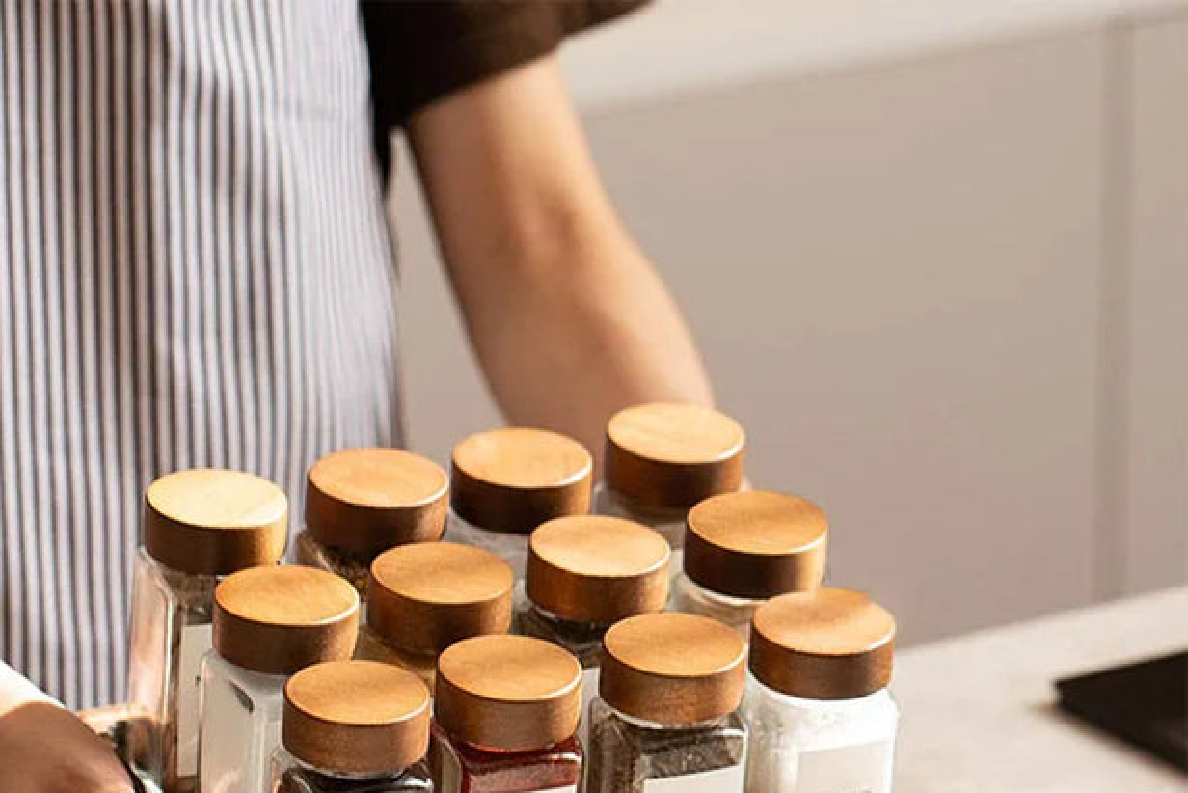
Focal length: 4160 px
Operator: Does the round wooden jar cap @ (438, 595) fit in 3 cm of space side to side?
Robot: No.
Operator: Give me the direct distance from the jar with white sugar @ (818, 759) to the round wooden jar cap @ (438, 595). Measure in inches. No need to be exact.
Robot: Approx. 5 in.
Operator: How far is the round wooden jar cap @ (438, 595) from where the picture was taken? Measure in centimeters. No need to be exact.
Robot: Approx. 130 cm.
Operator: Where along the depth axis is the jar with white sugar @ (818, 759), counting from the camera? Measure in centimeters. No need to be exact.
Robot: Approx. 130 cm.
